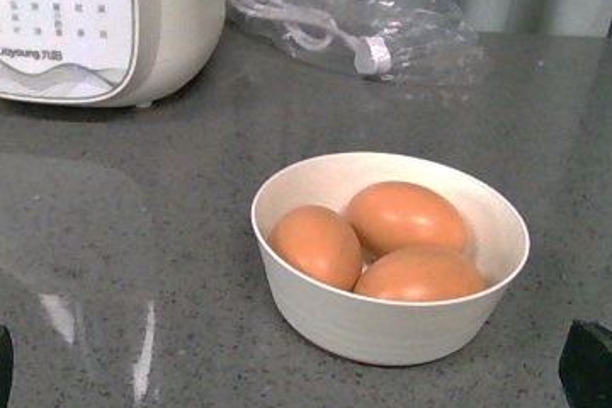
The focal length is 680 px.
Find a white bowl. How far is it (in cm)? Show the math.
Location: (371, 330)
Edge pixels: (262, 259), (526, 259)
Span in pixels = 526 - 262 = 264 px
Real span ≈ 10.7 cm
Distance = focal length · real span / span in pixels = 680 · 10.7 / 264 = 27.6 cm
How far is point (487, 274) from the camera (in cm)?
29.8
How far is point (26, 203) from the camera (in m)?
0.398
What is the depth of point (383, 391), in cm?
27.0
